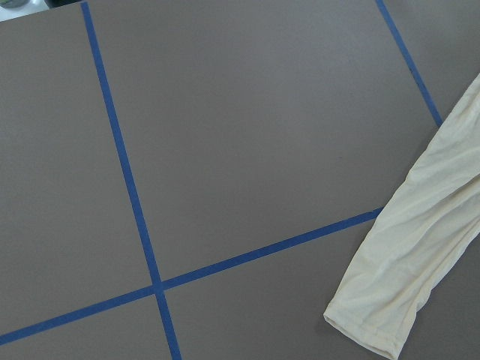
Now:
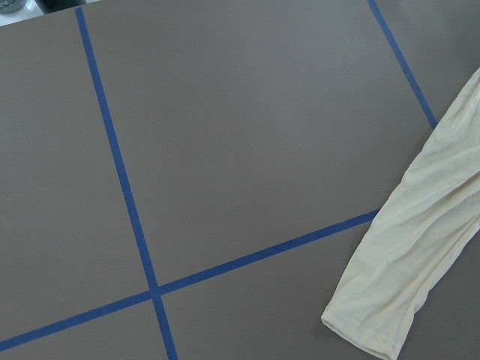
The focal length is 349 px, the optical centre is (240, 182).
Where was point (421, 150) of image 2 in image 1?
[425, 148]
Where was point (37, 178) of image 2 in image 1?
[41, 172]
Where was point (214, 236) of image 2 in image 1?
[217, 232]
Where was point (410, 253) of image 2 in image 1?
[414, 251]
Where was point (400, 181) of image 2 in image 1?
[404, 180]
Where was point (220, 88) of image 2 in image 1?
[225, 84]
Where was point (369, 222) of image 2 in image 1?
[373, 220]
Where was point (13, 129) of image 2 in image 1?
[18, 123]
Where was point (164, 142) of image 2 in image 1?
[169, 138]
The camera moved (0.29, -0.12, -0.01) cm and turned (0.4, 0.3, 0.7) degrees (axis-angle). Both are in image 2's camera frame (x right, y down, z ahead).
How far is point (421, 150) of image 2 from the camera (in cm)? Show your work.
In image 1: (425, 148)
Lens distortion: small
With the camera's turn undone = (425, 148) rotated by (-0.4, -0.3, -0.7) degrees = (422, 148)
Shift in y = 148 − 150 = -2 px, too small to triangulate
Depth ≈ 44.4 cm
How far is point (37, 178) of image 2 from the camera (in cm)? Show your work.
In image 1: (41, 172)
Lens distortion: small
With the camera's turn undone = (41, 172) rotated by (-0.4, -0.3, -0.7) degrees = (39, 177)
Shift in x = 39 − 37 = 2 px, too small to triangulate
Depth ≈ 41.7 cm
